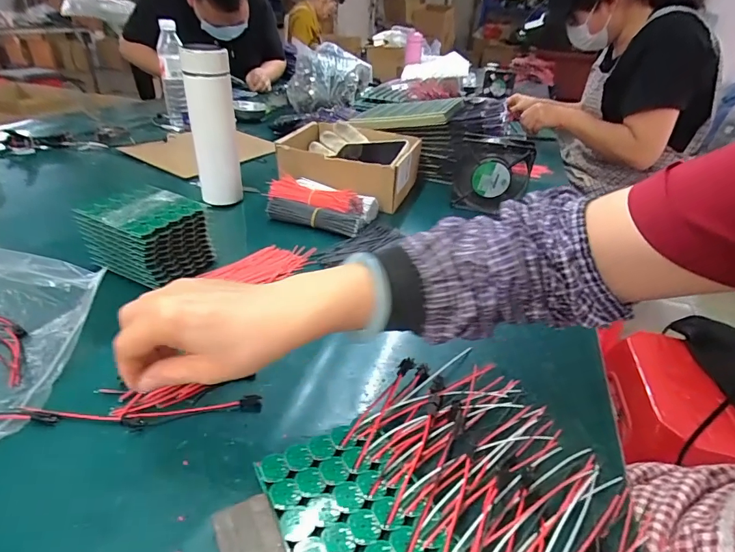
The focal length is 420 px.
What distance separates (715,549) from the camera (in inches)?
11.02

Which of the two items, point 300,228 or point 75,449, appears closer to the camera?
point 75,449

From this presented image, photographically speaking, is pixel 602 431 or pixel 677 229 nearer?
pixel 677 229

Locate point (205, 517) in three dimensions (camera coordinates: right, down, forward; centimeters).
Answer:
(-10.7, 16.0, 27.5)

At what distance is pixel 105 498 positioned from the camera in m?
0.281

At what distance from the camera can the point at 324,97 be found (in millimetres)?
1270

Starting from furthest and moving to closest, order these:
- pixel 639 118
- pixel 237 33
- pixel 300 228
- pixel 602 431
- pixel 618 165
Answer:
pixel 237 33, pixel 618 165, pixel 639 118, pixel 300 228, pixel 602 431

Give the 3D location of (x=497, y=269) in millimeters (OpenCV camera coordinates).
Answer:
(97, -5, 309)

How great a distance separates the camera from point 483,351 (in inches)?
16.57

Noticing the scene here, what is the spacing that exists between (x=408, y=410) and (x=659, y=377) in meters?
0.679

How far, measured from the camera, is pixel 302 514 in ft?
0.896

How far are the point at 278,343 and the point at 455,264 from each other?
0.454ft

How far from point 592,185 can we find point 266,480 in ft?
3.801

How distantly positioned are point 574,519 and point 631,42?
1.165m

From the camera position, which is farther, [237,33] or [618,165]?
[237,33]

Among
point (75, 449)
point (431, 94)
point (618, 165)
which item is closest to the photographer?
point (75, 449)

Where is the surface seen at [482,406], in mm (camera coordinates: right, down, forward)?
(97, 110, 351)

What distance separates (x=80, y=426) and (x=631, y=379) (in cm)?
88.3

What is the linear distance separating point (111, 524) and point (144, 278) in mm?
279

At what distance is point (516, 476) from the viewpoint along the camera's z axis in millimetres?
299

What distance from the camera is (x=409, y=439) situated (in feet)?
1.046

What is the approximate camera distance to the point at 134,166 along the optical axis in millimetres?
832

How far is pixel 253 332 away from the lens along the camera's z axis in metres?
0.274
